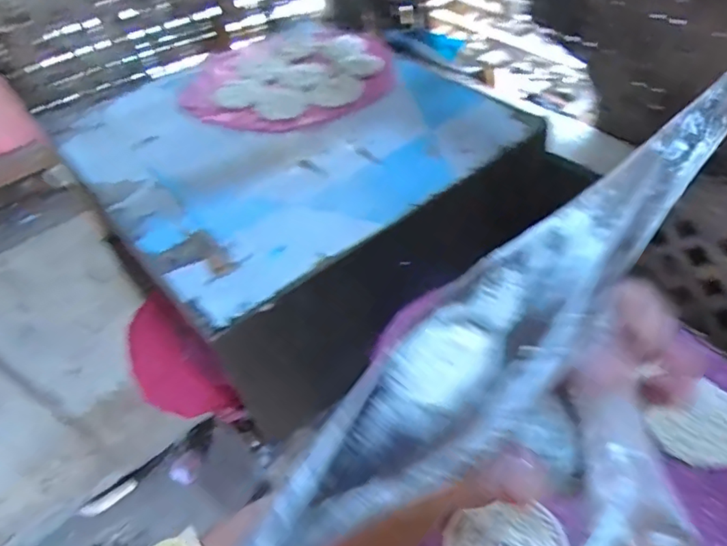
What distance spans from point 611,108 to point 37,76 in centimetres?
106.5

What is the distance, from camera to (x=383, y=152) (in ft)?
2.39

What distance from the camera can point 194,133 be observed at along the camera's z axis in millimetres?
826

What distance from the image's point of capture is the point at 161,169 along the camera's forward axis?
2.548 feet

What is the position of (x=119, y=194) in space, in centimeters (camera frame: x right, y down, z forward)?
(-30.6, -10.0, 71.3)

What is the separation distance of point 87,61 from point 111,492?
109.3 cm

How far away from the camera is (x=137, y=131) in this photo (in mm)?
844

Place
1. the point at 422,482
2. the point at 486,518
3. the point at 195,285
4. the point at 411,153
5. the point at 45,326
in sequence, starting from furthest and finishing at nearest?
the point at 45,326
the point at 411,153
the point at 195,285
the point at 486,518
the point at 422,482

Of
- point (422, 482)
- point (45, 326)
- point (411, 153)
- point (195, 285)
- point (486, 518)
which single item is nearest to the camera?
point (422, 482)

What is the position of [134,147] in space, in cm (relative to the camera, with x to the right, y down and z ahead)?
(-32.3, -17.8, 79.7)

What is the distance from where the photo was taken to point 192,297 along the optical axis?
57.7 centimetres

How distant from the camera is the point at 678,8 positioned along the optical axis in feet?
2.33

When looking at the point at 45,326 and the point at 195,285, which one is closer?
the point at 195,285

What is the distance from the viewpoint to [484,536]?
1.294ft

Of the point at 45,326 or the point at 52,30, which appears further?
the point at 45,326

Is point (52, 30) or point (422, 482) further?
point (52, 30)

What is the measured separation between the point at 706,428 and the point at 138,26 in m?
1.20

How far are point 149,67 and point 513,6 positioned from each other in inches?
30.38

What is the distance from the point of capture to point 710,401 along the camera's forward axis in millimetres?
436

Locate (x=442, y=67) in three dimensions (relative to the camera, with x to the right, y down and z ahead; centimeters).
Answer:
(17.1, -43.8, 113.4)

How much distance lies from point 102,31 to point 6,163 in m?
0.32

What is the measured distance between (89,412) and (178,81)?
83.3 cm

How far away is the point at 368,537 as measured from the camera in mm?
283
